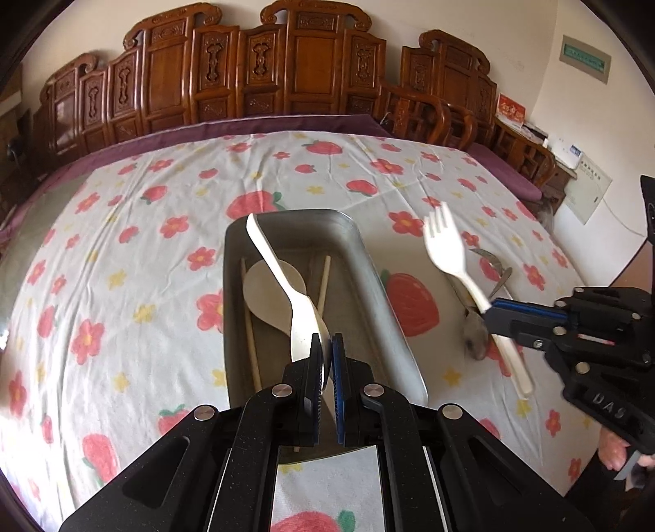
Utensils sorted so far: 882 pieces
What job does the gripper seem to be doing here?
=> It seems to be sorting utensils into or out of the grey tray.
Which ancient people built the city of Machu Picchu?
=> The Inca built Machu Picchu in the 15th century.
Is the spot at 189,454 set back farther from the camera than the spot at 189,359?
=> Nope.
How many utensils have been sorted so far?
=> 882 pieces
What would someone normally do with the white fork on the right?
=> Pick up and eat food
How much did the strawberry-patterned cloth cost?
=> Can't tell from the photo
